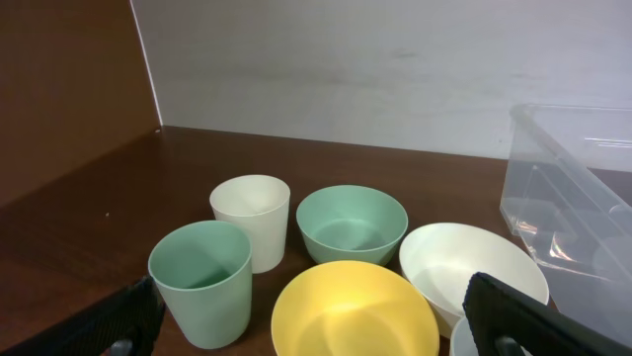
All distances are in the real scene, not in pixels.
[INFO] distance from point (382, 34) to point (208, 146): 38.3 cm
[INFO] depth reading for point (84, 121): 56.1 cm
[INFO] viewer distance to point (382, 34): 53.6 cm
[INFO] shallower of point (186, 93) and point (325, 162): point (325, 162)
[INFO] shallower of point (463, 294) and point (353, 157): point (463, 294)
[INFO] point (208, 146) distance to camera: 63.3 cm
